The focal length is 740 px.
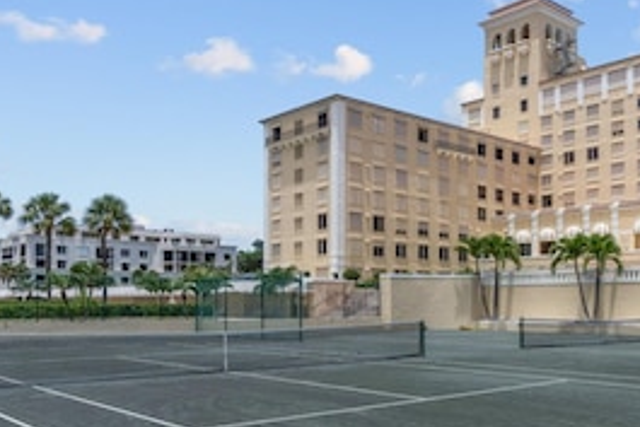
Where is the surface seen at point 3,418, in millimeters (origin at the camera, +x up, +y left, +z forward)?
(-3682, 5527, 13419)

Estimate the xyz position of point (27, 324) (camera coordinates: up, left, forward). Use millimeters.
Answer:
(-6615, 16597, 44222)

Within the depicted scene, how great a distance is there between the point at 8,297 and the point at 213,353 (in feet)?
82.3

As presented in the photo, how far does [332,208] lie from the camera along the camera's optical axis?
261 feet

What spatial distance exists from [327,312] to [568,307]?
2311 cm

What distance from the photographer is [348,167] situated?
79869mm

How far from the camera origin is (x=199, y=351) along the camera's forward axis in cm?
3019

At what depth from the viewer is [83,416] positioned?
44.5 ft

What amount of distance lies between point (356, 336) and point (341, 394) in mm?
25115

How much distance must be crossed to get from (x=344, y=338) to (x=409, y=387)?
21530mm

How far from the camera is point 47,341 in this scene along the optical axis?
123 ft

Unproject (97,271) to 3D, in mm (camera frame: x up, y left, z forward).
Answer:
(-5707, 20166, 70814)

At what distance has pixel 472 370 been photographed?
2162 centimetres

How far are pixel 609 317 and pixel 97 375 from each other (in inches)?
1354

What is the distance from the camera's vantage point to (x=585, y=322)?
44.0 meters

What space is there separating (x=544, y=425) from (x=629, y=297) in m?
36.4

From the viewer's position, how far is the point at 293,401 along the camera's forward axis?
15.1 metres

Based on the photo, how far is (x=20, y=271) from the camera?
4926 centimetres
